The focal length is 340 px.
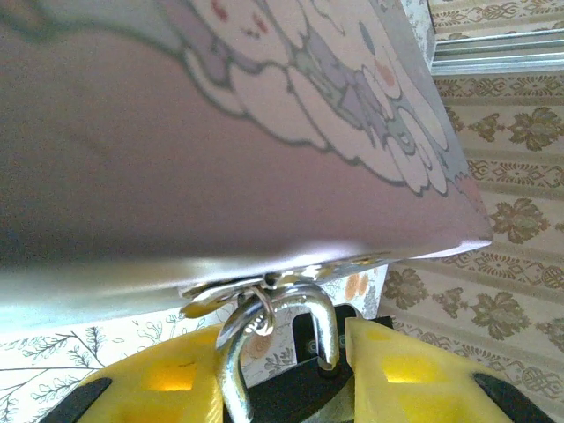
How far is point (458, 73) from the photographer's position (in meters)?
0.582

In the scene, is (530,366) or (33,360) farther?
(530,366)

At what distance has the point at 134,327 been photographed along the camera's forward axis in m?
0.170

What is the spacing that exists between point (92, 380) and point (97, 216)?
46 millimetres

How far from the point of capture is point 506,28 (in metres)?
0.510

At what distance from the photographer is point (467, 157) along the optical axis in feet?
1.822

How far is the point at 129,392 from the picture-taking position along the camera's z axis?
0.198 ft

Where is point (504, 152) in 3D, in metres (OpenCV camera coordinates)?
(0.341, -0.092, 0.528)

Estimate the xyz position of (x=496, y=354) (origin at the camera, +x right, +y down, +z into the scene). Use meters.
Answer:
(0.302, 0.204, 0.484)

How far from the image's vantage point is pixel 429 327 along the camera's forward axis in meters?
0.537

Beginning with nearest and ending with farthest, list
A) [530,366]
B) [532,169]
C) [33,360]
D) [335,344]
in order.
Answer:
1. [335,344]
2. [33,360]
3. [530,366]
4. [532,169]

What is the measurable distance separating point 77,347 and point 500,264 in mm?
542

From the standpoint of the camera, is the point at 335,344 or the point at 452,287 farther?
the point at 452,287

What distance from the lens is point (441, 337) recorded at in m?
0.526

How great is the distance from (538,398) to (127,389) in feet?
1.892

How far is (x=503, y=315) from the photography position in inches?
19.27

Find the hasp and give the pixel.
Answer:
[220, 295]

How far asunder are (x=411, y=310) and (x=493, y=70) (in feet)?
1.354
